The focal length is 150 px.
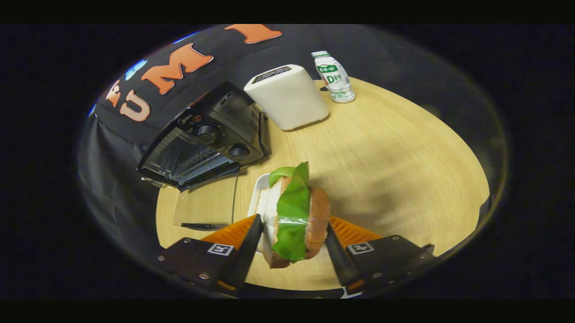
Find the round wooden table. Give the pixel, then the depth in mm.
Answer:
(395, 170), 179 mm

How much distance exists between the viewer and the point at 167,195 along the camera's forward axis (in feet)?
1.595

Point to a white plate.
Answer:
(262, 182)

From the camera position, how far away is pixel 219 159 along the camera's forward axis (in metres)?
0.316

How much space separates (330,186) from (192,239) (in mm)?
191

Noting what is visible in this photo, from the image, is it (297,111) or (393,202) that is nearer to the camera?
(393,202)

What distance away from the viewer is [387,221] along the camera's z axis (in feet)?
0.485

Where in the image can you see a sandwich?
(294,202)

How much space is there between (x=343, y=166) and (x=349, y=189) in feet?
0.151

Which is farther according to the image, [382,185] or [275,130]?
[275,130]

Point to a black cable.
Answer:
[235, 191]

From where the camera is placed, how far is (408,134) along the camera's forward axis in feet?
0.647

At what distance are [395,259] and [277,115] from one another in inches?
11.86

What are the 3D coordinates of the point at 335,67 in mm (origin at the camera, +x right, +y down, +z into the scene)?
(96, -248, 238)

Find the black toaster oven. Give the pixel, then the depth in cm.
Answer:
(210,134), 19.4 cm

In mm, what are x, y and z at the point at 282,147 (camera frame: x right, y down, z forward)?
(-19, -48, 305)

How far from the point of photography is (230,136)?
0.223 meters

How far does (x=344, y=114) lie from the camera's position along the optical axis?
288 millimetres

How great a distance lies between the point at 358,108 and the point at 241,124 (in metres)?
0.250

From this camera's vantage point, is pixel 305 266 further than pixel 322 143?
No

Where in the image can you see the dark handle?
(204,226)

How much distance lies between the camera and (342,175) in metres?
0.216

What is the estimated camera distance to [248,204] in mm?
257
